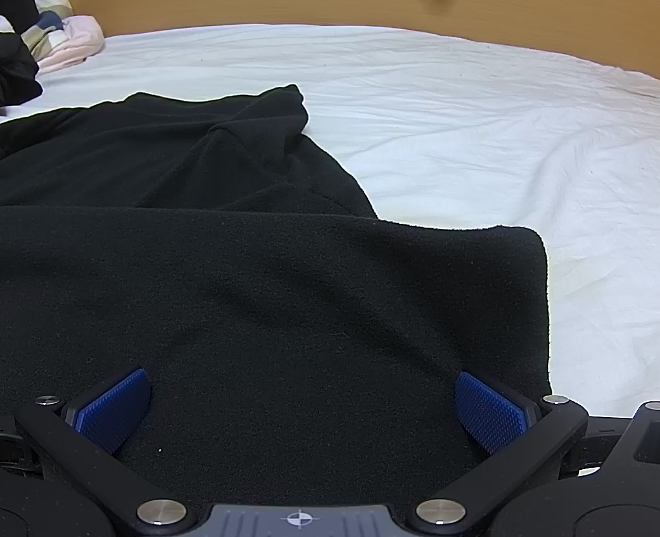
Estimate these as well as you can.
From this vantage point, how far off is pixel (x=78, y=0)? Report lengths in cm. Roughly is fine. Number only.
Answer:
87
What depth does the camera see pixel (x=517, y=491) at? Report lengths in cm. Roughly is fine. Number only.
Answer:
6
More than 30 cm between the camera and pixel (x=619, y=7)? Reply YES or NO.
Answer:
YES.
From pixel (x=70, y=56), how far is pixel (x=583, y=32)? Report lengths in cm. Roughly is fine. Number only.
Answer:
94
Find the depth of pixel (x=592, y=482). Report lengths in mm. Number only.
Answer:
59
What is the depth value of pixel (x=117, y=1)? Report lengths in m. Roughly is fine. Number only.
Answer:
0.85
